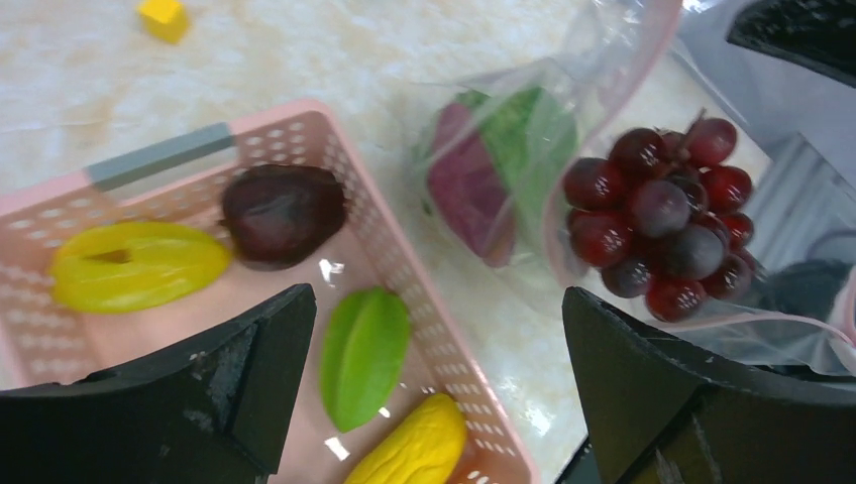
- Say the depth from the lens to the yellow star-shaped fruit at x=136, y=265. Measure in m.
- Estimated at 0.261m.
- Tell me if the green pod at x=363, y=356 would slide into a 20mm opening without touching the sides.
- no
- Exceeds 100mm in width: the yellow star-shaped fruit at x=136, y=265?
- no
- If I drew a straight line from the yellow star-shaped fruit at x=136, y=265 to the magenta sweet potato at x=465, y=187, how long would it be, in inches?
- Best guess: 8.1in.
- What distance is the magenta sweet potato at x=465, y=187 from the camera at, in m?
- 0.268m from the camera.
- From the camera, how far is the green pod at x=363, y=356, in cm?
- 28.4cm, roughly.
